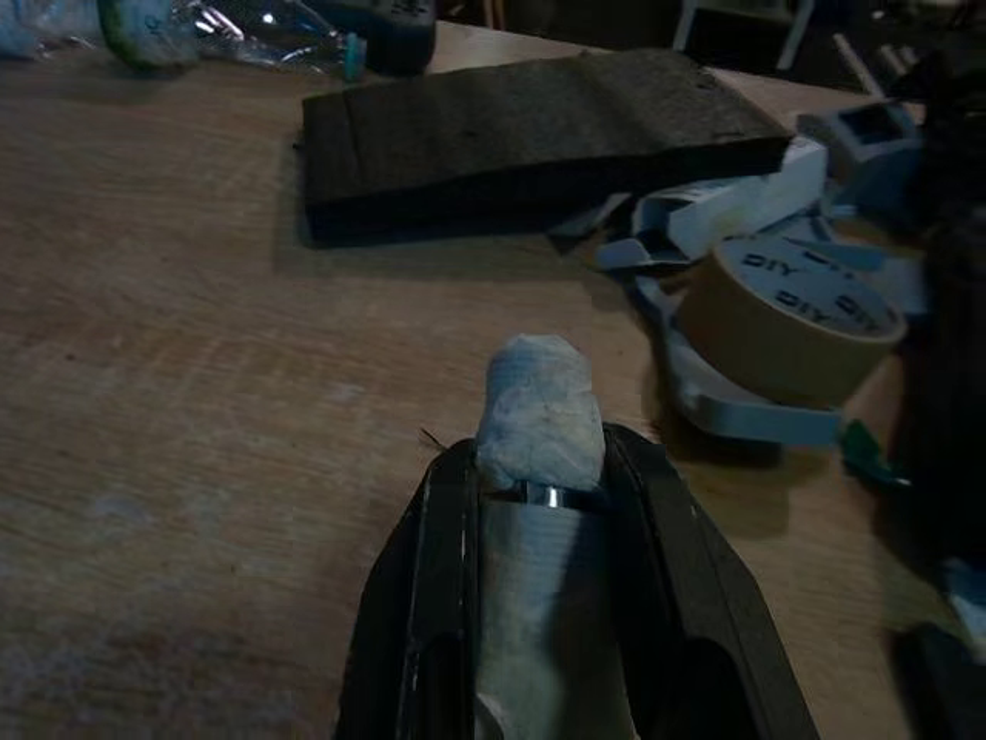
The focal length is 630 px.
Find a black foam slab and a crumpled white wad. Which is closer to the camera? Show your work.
Black foam slab: at (524, 137), depth ~ 29.2 cm
Crumpled white wad: at (538, 413), depth ~ 9.9 cm
Depths: 9.9 < 29.2
Closer to the camera: crumpled white wad
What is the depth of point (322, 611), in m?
0.160
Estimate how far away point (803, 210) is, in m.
0.317
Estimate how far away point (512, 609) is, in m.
0.083
